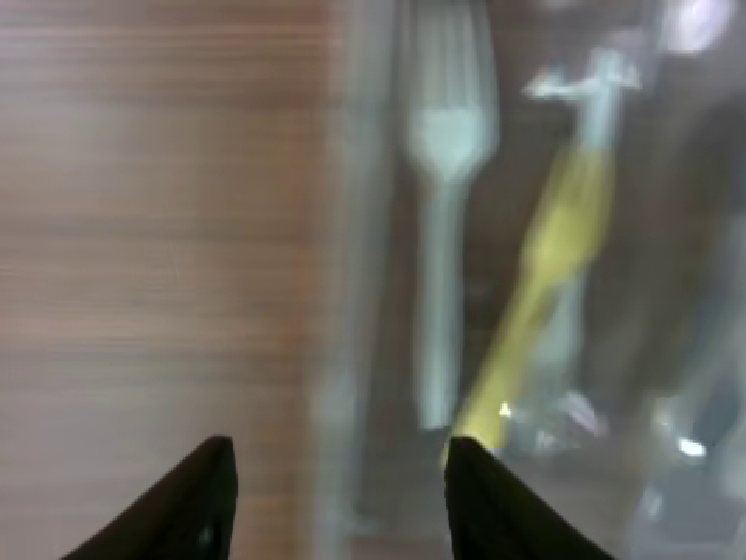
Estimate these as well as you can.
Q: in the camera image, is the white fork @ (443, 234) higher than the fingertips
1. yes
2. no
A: 1
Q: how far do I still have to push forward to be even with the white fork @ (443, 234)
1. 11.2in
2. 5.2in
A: 2
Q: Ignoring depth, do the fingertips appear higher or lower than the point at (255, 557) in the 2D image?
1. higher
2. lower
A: 1
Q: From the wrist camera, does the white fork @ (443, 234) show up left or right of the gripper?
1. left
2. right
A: 2
